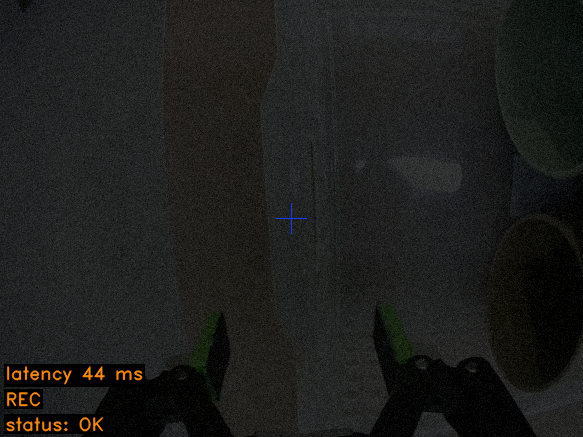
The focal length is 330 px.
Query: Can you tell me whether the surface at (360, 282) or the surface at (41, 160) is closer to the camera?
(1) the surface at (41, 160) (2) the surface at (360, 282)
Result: 2
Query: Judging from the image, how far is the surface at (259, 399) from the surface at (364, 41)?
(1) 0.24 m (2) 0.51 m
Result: 1
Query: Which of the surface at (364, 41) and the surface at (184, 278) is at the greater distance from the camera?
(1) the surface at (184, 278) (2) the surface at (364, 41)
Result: 1
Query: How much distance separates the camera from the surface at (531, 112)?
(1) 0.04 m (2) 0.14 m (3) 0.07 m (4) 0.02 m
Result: 2
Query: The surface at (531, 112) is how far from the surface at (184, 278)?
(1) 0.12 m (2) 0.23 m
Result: 2
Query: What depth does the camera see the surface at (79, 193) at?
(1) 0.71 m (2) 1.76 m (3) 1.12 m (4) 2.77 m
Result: 3
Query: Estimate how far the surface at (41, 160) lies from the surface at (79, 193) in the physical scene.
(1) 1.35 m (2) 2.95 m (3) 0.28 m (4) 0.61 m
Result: 3
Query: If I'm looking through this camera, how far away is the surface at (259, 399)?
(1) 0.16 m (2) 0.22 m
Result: 2
